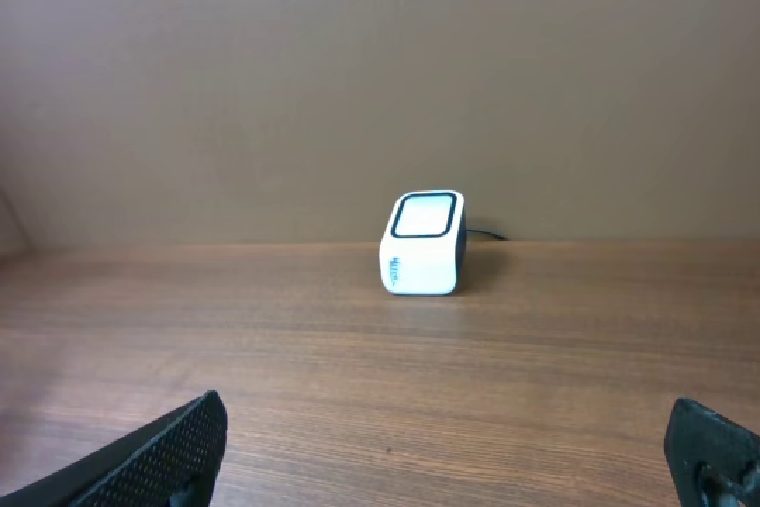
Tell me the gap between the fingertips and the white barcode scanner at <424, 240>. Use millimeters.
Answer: Roughly 424 millimeters
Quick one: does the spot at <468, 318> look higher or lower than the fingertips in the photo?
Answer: Higher
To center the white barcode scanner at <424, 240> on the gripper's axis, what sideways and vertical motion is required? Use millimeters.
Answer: 27 millimeters to the left and 131 millimeters down
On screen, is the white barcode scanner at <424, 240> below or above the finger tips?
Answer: Above
